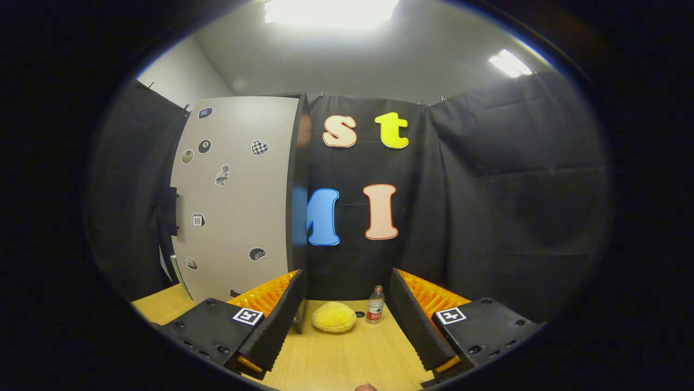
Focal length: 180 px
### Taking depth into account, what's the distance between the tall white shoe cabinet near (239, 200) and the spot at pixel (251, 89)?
about 187.3 centimeters

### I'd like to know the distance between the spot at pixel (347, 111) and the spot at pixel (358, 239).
about 94.5 centimeters

